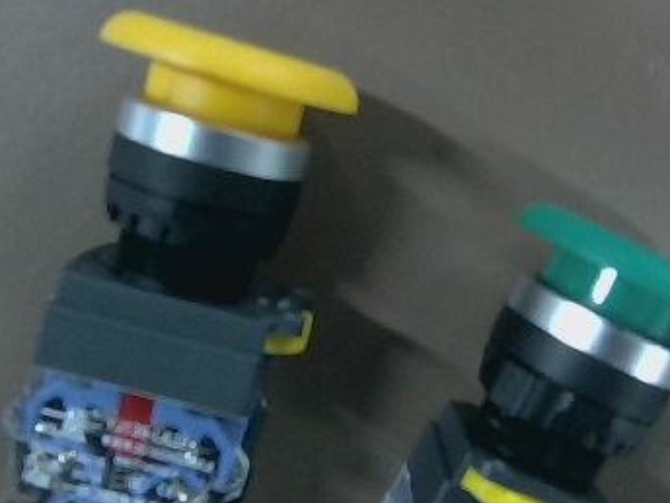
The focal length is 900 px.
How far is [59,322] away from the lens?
13.2 centimetres

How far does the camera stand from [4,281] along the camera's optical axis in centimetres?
16.7

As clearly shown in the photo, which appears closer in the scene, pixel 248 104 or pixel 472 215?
pixel 248 104

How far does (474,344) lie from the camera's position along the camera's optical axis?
16.6cm

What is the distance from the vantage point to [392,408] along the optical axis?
16.7 cm

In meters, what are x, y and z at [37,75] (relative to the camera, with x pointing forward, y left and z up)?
(0.163, 0.052, 0.031)

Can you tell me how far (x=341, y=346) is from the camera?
16.7 cm

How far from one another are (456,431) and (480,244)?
0.039 meters

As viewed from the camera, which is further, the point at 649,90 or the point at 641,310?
the point at 649,90

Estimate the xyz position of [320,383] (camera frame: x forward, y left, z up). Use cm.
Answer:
(16.7, 0.3, -2.4)

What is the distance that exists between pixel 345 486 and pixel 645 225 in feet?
0.242

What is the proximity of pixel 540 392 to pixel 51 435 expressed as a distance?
7.2 cm

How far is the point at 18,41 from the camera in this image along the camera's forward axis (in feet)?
0.533

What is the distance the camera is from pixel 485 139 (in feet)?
0.533

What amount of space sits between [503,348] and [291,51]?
6.5cm

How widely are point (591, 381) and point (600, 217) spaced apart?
43mm

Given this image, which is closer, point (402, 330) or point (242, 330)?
point (242, 330)

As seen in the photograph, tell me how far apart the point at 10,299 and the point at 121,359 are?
45 millimetres

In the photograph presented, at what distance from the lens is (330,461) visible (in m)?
0.169

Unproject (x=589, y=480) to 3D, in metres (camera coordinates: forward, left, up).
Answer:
(0.135, -0.039, -0.035)

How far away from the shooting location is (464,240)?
0.539 ft
